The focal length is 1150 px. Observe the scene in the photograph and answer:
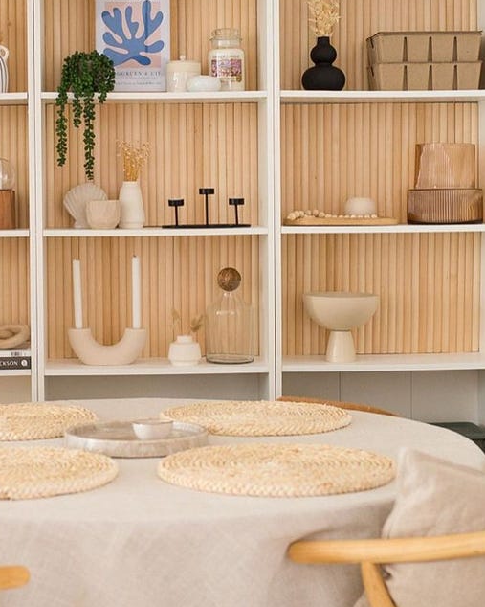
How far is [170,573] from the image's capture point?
5.56 feet

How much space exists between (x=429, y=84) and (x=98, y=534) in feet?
8.15

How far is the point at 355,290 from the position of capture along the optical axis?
4.00 meters

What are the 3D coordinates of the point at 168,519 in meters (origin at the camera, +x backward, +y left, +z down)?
(-1.68, 0.11, 0.31)

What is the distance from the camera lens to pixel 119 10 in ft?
12.4

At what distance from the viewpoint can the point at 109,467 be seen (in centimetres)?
195

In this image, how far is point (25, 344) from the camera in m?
3.72

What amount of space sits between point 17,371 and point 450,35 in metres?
1.75

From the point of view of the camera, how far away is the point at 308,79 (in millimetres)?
3733

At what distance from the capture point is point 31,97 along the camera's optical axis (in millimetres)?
3555

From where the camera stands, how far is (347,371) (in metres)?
3.92

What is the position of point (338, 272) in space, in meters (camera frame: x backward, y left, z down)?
(-3.99, -0.33, -0.11)

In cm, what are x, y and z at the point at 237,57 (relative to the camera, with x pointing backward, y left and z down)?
(-373, 2, -80)

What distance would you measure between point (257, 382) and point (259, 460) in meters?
1.87

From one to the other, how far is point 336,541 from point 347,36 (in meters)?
2.62

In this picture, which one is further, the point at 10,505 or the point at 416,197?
the point at 416,197

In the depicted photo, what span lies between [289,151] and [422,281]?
64 cm

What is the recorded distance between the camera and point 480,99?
3928 mm

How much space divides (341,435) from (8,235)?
1.64 meters

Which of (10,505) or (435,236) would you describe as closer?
(10,505)

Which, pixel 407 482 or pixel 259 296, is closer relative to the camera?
pixel 407 482
